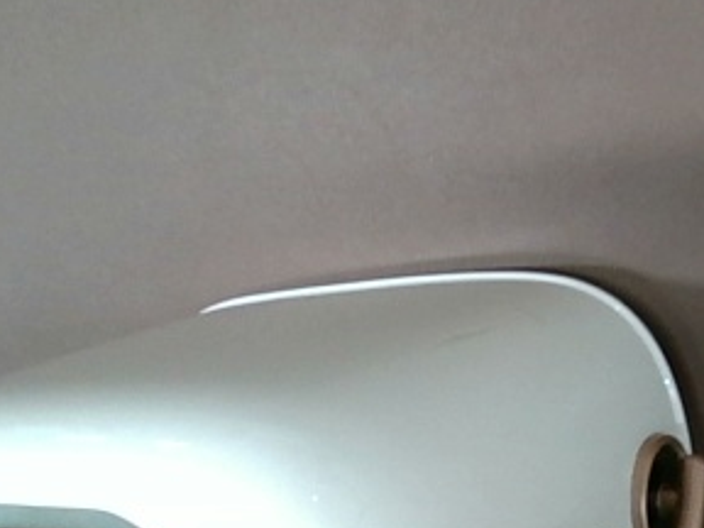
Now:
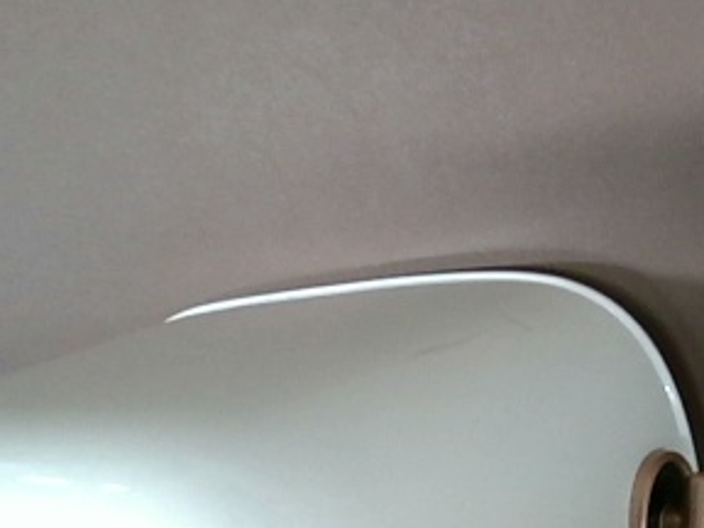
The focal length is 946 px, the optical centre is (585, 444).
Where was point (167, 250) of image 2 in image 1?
[201, 247]
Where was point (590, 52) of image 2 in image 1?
[602, 77]
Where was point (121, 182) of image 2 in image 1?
[160, 182]
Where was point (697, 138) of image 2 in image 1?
[697, 156]
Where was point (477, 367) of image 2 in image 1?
[500, 354]
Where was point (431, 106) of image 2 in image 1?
[456, 121]
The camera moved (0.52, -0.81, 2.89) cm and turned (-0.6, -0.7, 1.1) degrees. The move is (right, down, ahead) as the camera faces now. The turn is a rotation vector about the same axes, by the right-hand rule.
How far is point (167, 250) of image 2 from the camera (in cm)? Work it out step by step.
Same point in image 1: (201, 247)
Lens distortion: small
Corrected for the turn = (201, 247) rotated by (0.6, 0.7, -1.1) degrees = (210, 245)
Shift in x = 210 - 167 = 43 px
Pixels from centre = 210 - 585 = -375 px
Depth = (focal length · move right - pixels from centre · move ahead) / shift = (946 · 0.52 - (-375) · 2.89) / 43 = (491.92 - (-1083.75)) / 43 = 1575.67 / 43 = 36.6 cm
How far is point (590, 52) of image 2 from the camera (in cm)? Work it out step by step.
Same point in image 1: (602, 77)
Lens distortion: small
Corrected for the turn = (602, 77) rotated by (0.6, 0.7, -1.1) degrees = (606, 65)
Shift in x = 606 - 590 = 16 px
Pixels from centre = 606 - 585 = 21 px
Depth = (focal length · move right - pixels from centre · move ahead) / shift = (946 · 0.52 - 21 · 2.89) / 16 = (491.92 - 60.69) / 16 = 431.23 / 16 = 27.0 cm
